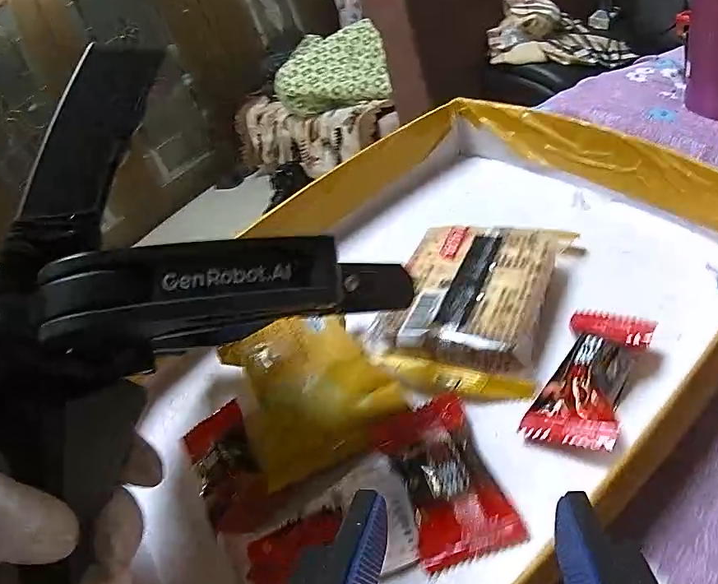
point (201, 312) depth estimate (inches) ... 5
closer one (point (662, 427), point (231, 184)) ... point (662, 427)
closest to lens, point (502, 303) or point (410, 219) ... point (502, 303)
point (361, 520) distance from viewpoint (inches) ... 4
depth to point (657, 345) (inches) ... 7
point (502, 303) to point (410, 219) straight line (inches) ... 5
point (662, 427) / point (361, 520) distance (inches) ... 4
